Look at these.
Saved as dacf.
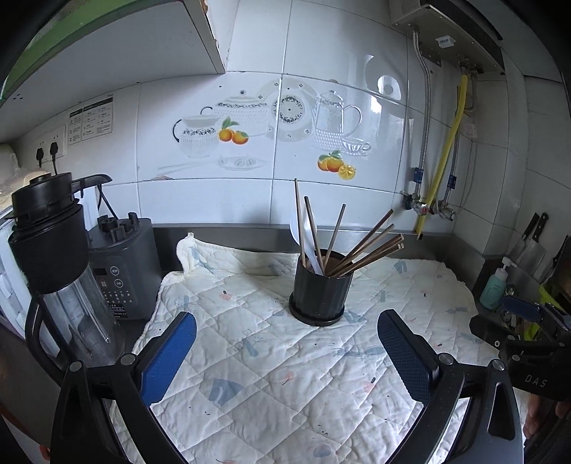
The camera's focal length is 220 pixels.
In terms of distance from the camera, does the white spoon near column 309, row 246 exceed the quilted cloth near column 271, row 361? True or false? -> true
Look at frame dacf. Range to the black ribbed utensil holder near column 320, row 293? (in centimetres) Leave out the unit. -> 36.6
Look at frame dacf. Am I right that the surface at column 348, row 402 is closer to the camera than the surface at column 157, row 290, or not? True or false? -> true
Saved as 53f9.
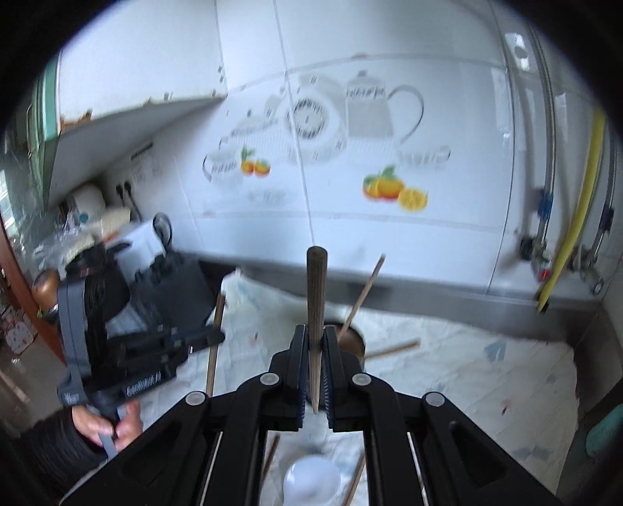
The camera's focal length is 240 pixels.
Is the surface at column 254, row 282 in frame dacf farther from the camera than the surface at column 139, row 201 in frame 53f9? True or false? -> false
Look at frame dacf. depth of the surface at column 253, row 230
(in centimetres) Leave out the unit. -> 50.2
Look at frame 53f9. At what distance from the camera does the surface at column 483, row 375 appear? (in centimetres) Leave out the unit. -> 30.5
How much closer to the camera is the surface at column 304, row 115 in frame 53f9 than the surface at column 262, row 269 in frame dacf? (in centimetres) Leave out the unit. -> 21.5
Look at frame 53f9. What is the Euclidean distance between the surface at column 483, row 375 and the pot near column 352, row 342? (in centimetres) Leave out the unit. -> 25.4
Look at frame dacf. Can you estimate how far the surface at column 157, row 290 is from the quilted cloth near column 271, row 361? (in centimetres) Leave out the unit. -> 28.1
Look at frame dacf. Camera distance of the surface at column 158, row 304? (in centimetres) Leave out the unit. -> 38.7
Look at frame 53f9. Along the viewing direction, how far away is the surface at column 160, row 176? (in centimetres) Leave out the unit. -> 51.9
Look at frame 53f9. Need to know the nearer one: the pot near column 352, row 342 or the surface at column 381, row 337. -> pot near column 352, row 342
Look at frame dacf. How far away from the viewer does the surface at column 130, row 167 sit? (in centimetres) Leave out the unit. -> 40.2
